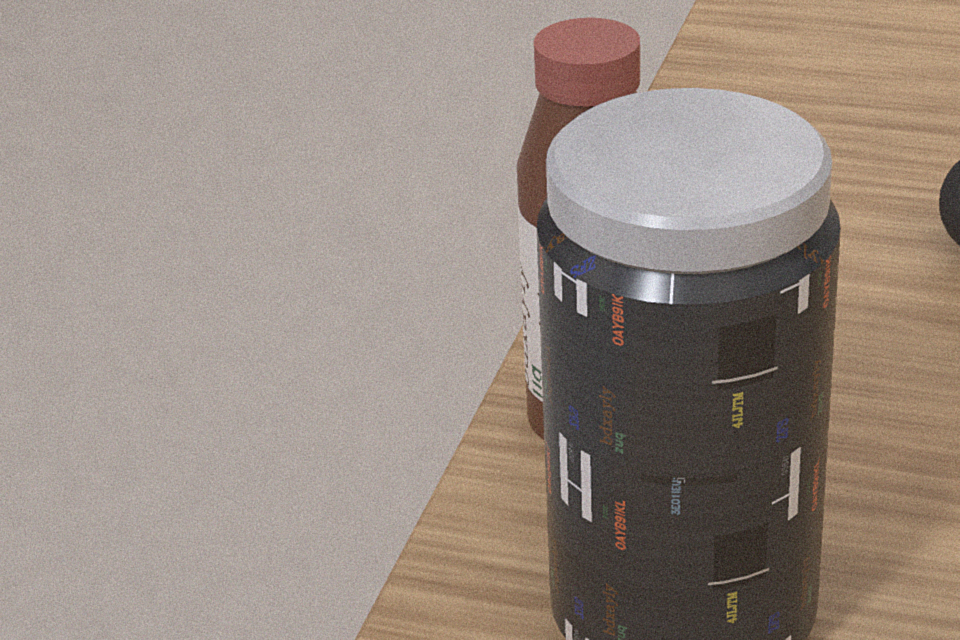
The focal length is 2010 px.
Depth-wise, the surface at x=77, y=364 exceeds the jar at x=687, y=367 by 1591 mm.
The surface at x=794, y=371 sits 479 mm from the camera.
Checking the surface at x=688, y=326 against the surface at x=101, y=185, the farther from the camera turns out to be the surface at x=101, y=185.
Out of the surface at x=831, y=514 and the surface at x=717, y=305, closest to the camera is the surface at x=717, y=305.
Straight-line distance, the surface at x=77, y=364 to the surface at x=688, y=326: 1663 mm.
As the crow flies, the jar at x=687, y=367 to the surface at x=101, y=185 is 1972 mm.
